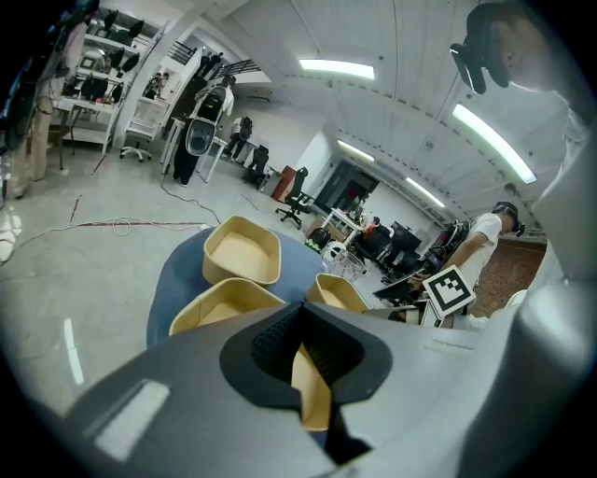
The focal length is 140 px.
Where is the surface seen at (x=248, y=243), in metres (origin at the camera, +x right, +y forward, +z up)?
(-0.116, 0.297, -0.013)

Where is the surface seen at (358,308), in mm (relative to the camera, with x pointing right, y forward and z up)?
(119, 265, -149)

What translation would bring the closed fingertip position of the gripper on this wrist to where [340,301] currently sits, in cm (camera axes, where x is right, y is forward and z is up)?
(8.1, 18.5, -9.1)

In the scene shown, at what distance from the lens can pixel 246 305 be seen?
16.3cm

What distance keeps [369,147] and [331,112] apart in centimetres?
142.3

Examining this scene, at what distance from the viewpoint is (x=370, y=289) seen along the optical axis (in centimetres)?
243.0

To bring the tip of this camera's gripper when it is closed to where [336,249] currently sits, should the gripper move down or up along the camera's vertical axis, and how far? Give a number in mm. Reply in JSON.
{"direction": "down", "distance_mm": 138}

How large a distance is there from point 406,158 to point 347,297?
160.25 inches

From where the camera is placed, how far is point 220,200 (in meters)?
1.872

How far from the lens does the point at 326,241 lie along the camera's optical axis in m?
2.303

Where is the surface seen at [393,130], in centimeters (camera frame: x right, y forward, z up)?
(188.2, 217.7, 220.2)

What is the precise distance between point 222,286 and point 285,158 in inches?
166.90

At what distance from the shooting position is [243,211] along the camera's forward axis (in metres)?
2.047

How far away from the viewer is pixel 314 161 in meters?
4.067

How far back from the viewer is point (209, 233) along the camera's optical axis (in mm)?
247

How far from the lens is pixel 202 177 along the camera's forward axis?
2.103 meters

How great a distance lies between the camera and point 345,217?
7.589 feet

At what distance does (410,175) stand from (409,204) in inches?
56.60

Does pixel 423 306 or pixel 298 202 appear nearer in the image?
pixel 423 306

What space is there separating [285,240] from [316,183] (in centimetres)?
508.2

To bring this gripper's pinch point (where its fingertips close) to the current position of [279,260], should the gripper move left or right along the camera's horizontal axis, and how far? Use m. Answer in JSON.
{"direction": "left", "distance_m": 0.046}

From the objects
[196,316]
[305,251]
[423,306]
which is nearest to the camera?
[196,316]

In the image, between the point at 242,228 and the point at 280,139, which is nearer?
the point at 242,228

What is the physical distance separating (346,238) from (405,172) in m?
2.844

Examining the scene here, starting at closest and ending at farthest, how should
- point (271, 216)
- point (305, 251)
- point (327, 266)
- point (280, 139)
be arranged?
point (327, 266) < point (305, 251) < point (271, 216) < point (280, 139)

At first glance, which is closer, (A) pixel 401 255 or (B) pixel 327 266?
(B) pixel 327 266

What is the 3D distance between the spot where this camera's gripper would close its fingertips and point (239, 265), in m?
0.166
